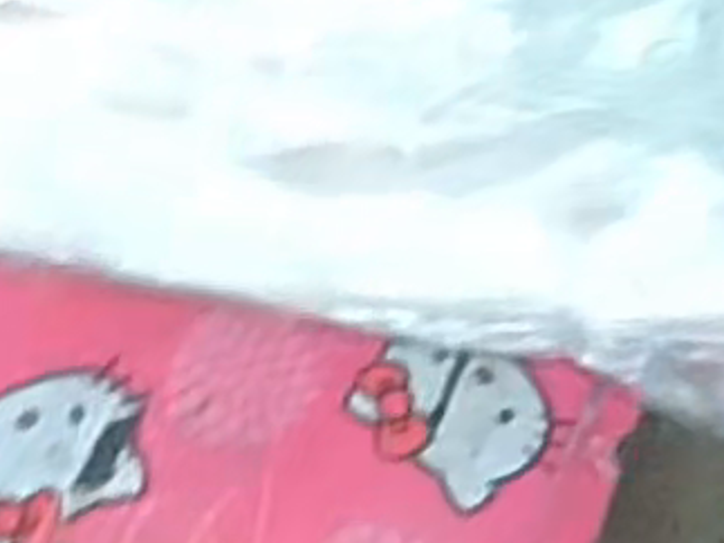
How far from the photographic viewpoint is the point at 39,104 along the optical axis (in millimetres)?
626

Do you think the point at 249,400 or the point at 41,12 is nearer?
the point at 249,400

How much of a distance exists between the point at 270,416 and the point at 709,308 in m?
0.190

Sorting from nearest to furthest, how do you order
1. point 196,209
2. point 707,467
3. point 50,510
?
point 50,510 → point 196,209 → point 707,467

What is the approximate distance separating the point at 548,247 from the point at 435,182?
0.184 ft

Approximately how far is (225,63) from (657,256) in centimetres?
21.3

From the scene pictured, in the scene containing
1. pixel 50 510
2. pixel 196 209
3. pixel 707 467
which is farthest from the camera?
pixel 707 467

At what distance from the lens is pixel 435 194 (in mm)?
603

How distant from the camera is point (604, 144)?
1.966ft

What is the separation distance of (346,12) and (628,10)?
0.424 ft

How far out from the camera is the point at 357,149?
0.607 m

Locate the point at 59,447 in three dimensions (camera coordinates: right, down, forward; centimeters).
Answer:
(-12.5, 7.2, 56.5)

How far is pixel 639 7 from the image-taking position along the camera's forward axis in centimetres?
61.8

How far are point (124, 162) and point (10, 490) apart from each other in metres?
0.153

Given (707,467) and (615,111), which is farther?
(707,467)

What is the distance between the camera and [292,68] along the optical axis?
2.053 ft

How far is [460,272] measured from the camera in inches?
23.69

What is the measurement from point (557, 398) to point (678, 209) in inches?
3.74

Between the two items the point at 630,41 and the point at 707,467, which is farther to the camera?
the point at 707,467

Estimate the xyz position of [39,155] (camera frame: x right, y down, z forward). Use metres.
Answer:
(-0.147, -0.052, 0.616)

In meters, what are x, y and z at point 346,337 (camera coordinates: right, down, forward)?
(-0.007, 0.028, 0.597)

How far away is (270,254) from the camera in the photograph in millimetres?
600

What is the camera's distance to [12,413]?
1.871 feet
